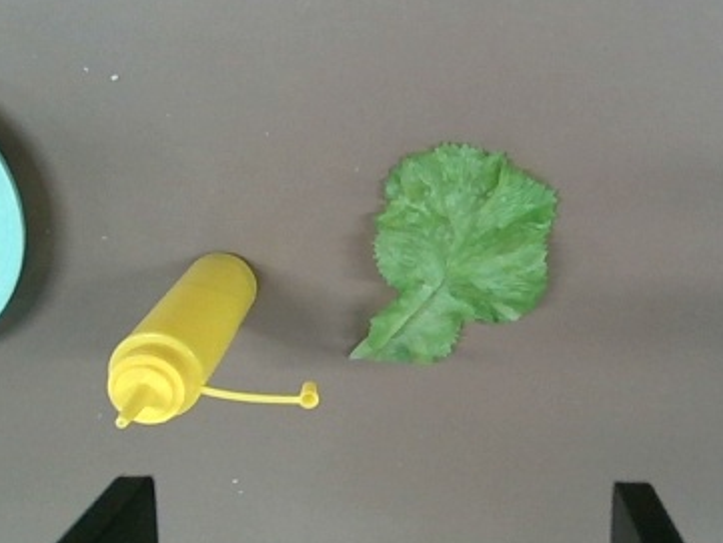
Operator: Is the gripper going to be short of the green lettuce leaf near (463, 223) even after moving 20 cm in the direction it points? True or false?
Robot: True
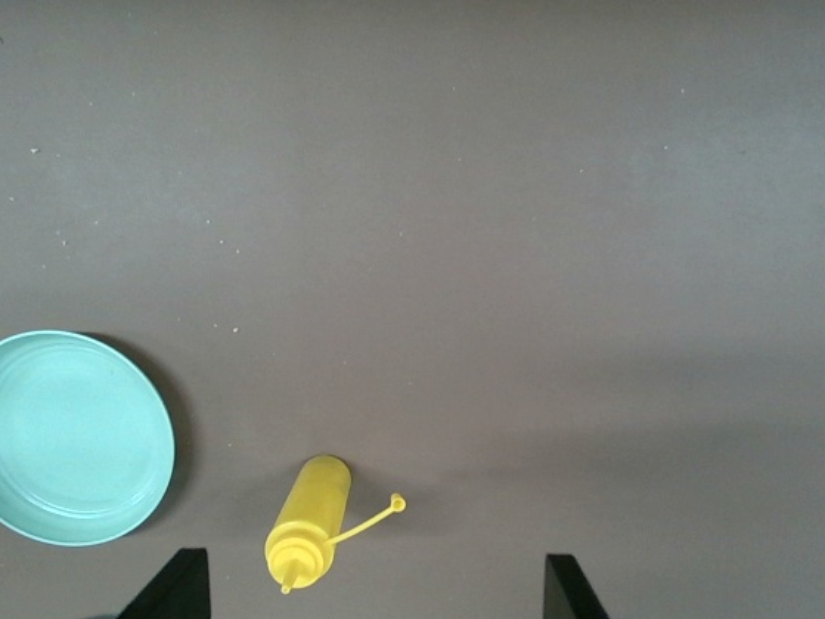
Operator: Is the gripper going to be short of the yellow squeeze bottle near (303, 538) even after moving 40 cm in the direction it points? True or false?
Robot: False
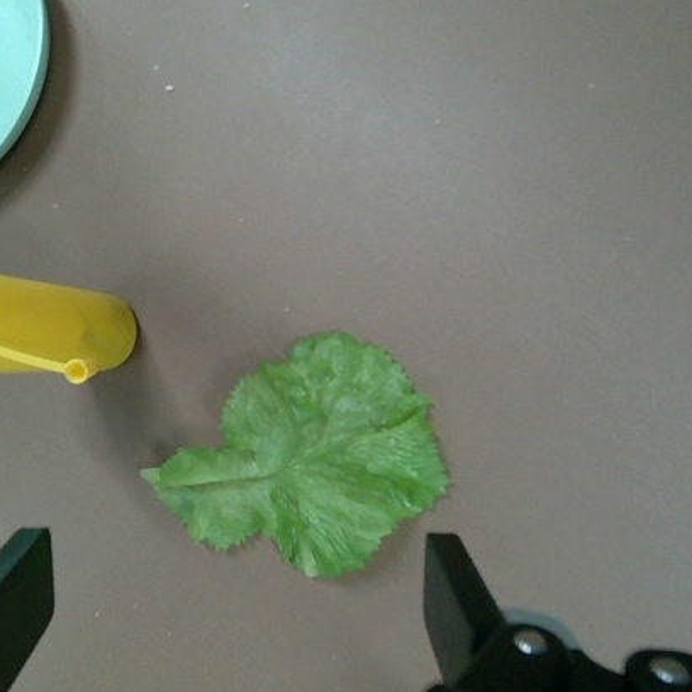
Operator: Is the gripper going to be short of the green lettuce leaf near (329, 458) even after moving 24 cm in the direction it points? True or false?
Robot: False
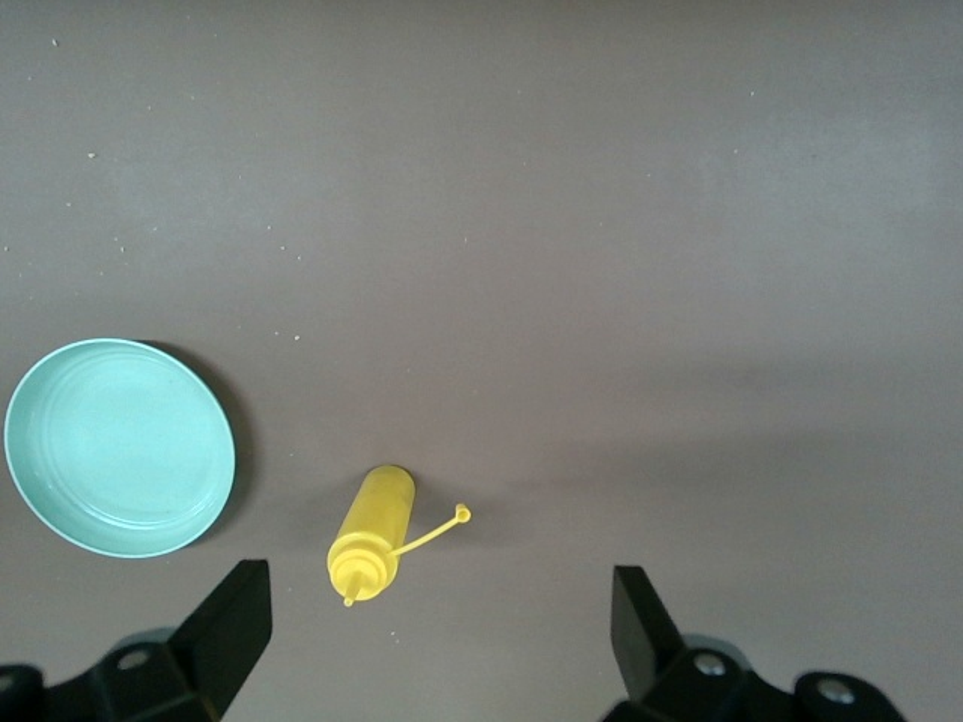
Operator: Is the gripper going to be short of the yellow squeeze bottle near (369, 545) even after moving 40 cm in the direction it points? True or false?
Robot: False
